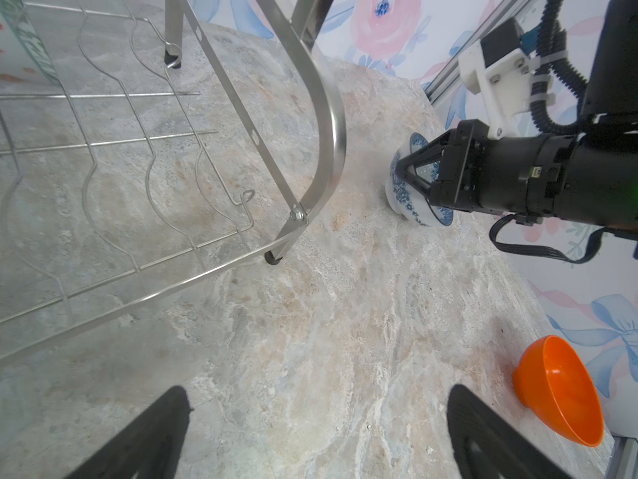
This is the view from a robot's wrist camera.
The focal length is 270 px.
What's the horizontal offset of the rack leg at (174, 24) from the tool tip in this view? left by 13.3cm
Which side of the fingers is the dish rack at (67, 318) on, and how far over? left by 16.1cm
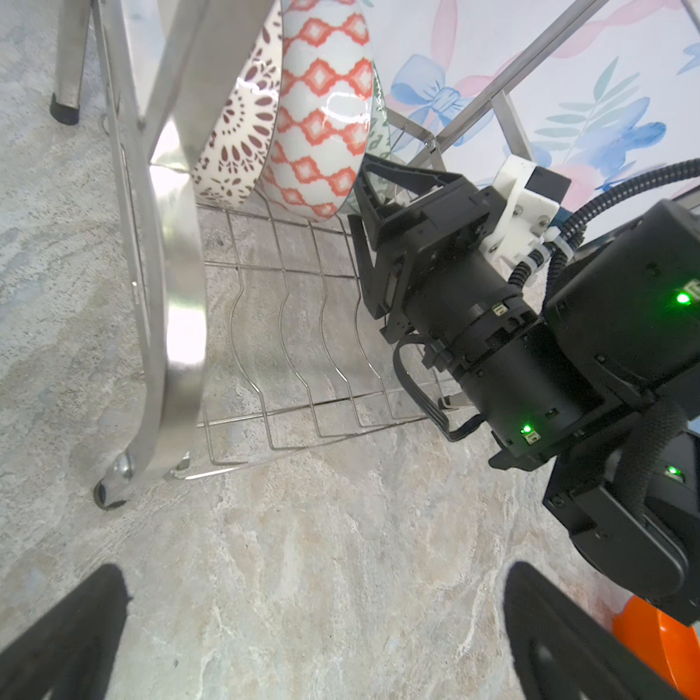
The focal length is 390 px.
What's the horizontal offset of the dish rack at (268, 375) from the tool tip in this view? left by 3.1cm
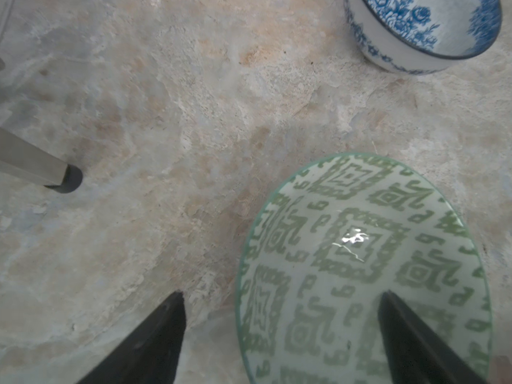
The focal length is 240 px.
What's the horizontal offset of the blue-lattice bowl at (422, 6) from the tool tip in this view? right by 12.6cm
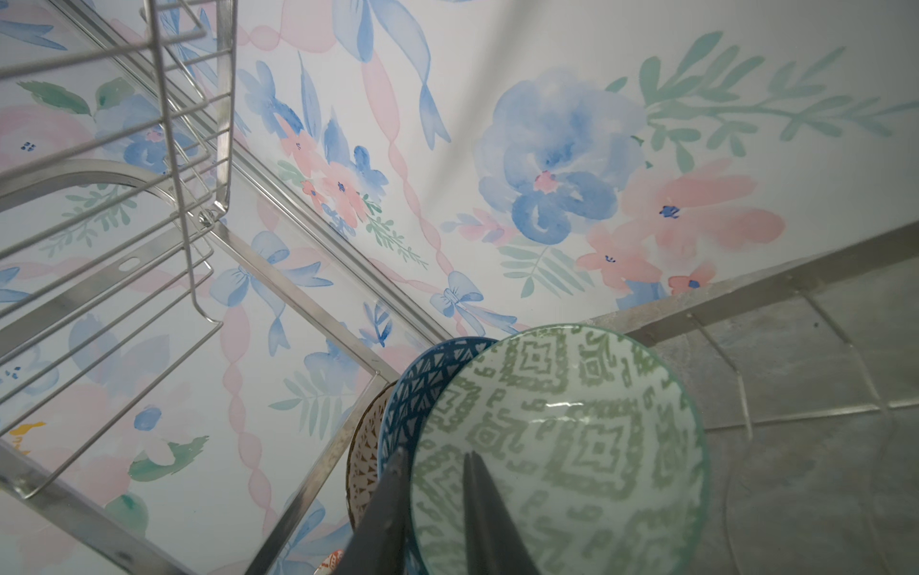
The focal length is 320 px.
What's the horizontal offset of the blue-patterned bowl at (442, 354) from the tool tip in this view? right by 0.5cm
